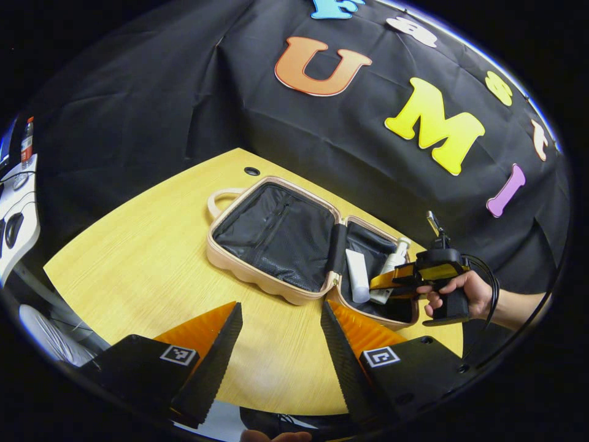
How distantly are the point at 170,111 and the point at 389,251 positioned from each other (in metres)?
0.923

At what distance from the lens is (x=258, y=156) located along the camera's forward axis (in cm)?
71.9

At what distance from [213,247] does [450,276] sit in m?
0.374

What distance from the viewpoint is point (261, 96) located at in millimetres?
570

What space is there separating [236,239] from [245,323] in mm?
153

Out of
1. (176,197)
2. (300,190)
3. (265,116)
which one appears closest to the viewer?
(176,197)

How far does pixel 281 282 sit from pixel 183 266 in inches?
6.38

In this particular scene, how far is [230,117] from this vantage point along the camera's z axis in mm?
637

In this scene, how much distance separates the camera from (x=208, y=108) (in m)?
0.604

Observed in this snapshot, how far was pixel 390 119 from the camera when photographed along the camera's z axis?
1.703 ft

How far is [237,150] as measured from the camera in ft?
2.268

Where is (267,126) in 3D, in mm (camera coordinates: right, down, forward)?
(-94, -393, 635)

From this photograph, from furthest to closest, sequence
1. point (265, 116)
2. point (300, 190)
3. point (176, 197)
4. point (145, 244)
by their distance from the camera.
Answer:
point (265, 116)
point (300, 190)
point (176, 197)
point (145, 244)

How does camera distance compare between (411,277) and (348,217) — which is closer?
(411,277)

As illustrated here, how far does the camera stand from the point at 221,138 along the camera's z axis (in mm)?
698

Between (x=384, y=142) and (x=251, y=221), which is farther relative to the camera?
(x=384, y=142)

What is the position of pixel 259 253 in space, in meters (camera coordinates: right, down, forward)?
(-0.056, 0.059, 0.309)

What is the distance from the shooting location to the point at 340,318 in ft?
0.367

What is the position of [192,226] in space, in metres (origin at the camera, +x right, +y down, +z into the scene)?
(-0.198, 0.012, 0.345)

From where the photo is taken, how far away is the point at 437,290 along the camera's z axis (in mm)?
244

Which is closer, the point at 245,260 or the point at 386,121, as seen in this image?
the point at 245,260

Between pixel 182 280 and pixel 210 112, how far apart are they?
715mm

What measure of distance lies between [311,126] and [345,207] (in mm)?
354
